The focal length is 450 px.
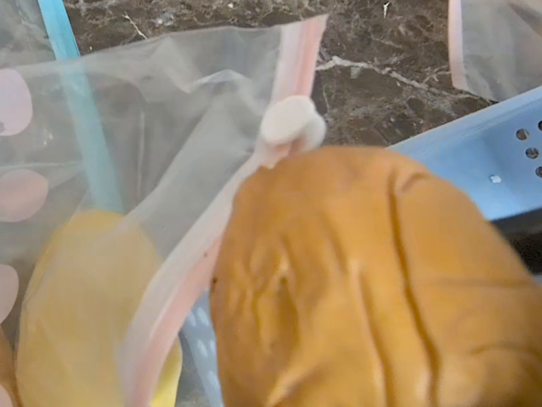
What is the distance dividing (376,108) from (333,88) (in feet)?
0.13

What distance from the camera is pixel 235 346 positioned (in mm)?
78

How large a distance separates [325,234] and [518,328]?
0.03 meters

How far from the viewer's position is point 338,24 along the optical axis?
0.38m

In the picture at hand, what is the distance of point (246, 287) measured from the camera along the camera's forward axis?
0.08 meters

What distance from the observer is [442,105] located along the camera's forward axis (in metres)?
0.41

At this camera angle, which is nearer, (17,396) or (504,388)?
(504,388)

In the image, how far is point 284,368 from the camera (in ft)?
0.23

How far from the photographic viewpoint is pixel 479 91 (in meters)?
0.39

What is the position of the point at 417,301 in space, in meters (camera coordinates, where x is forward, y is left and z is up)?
(0.070, -0.018, -0.012)

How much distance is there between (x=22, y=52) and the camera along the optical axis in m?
0.23

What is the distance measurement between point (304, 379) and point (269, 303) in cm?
1.1

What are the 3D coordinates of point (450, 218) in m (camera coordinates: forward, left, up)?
(0.079, -0.025, -0.002)

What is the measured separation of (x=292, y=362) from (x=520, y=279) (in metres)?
0.03

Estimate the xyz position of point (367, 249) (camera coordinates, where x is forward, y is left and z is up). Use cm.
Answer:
(7.3, -1.3, -0.6)

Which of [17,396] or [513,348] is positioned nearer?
[513,348]

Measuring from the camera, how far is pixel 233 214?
88 millimetres

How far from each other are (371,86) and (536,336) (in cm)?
32.3

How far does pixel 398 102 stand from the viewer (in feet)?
1.28

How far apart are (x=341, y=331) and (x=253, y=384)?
1.7 centimetres
